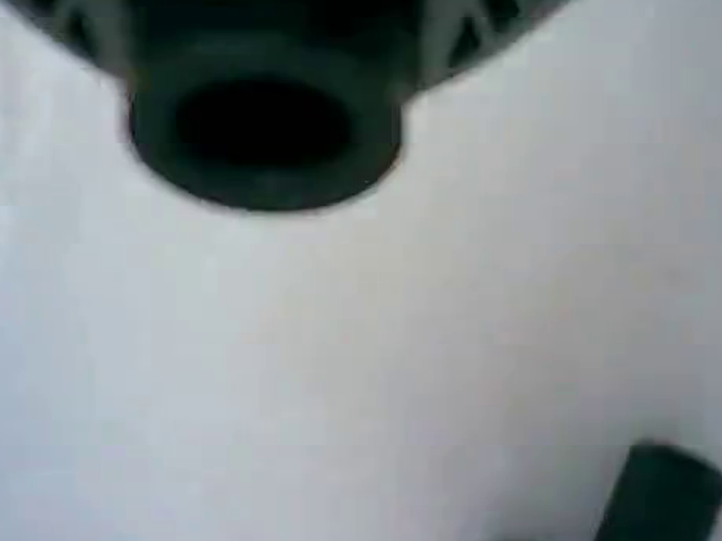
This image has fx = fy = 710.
In this picture, how far from the camera is pixel (106, 274)? Answer in millimetres. Return JSON. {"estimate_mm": 280}
From this vantage point, how far off is pixel (206, 398)? Answer in millimetres. Return JSON. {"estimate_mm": 268}
camera to pixel (688, 326) distance pls
Answer in millimetres. Return JSON. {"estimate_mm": 269}
